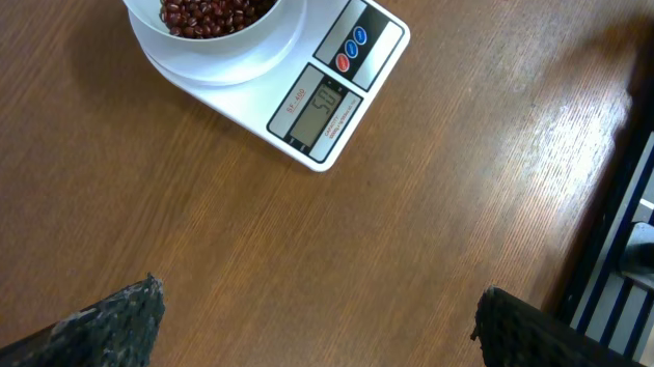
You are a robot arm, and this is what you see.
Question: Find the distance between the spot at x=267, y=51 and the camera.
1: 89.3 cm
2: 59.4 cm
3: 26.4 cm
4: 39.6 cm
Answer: 3

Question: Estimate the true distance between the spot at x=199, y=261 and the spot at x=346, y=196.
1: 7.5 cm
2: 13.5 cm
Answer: 2

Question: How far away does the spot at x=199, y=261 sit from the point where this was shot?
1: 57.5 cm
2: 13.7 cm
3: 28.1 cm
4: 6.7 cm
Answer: 3

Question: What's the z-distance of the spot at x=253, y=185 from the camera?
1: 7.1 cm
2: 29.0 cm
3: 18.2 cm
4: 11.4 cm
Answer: 2

